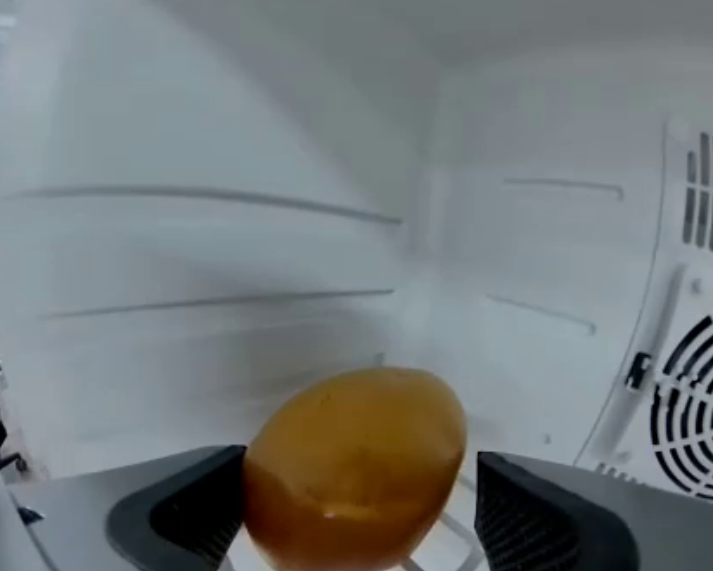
Q1. Which sits closer to the camera, pixel x=502, y=429 or the orange-brown rounded food at pixel x=355, y=471, in this frame? Reply in plain English.
A1. That's the orange-brown rounded food at pixel x=355, y=471.

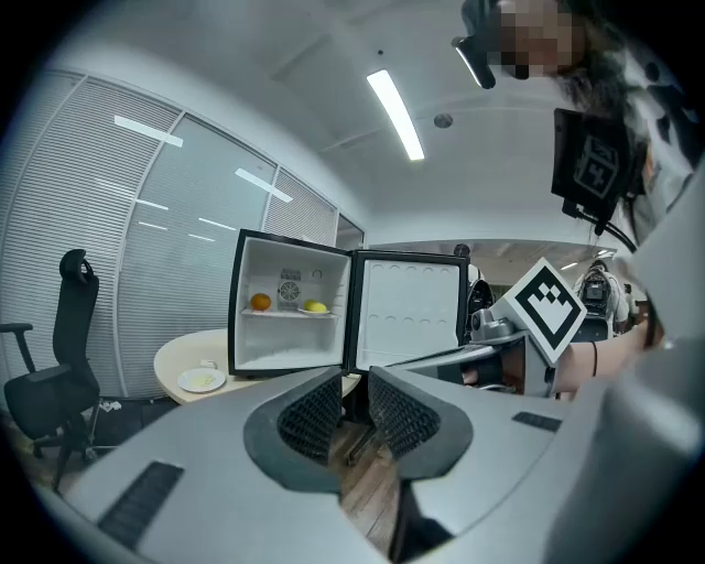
Q2. Which sits closer to the camera, the orange at pixel x=260, y=301 or pixel x=358, y=166, in this frame? Reply in plain English.
A2. That's the orange at pixel x=260, y=301.

